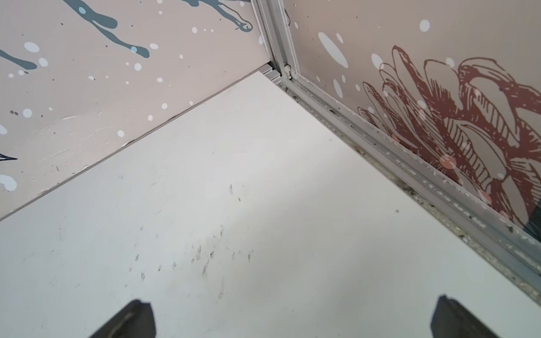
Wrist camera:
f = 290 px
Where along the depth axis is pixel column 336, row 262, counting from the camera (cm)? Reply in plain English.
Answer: Along the camera's viewing axis, pixel column 336, row 262 is 25.7 cm out.
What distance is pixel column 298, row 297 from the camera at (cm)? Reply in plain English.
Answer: Pixel column 298, row 297 appears at a camera distance of 25.1 cm.
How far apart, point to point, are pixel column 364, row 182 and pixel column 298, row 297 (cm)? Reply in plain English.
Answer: The straight-line distance between pixel column 364, row 182 and pixel column 298, row 297 is 12.2 cm.
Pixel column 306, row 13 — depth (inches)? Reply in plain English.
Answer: The camera is separated from pixel column 306, row 13 by 16.1 in.
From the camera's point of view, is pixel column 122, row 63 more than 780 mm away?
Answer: no
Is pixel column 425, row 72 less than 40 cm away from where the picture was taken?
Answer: yes
